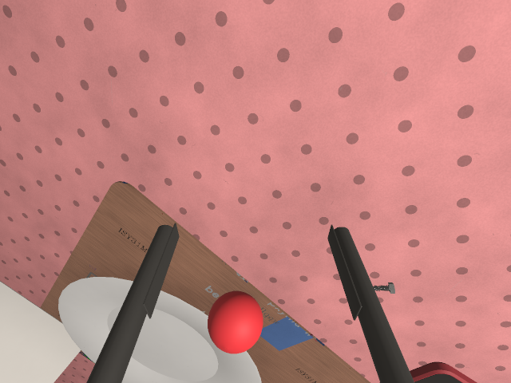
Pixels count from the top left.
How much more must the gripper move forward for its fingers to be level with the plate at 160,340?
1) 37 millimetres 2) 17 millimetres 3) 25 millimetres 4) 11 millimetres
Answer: 1)
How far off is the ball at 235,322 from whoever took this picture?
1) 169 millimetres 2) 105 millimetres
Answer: 1)
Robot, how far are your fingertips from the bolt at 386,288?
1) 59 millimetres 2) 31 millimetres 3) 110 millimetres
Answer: 3)
